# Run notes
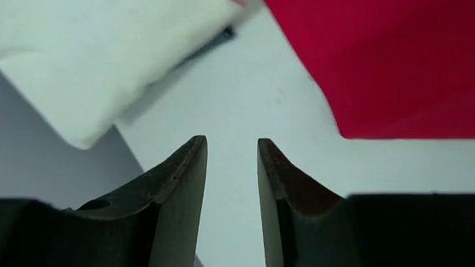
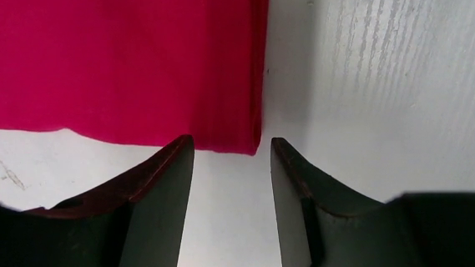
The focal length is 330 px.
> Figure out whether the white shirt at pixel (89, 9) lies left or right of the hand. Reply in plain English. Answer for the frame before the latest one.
With the gripper as reference, the white shirt at pixel (89, 9) sits to the left.
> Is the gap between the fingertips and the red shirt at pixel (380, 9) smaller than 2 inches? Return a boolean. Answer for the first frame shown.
false
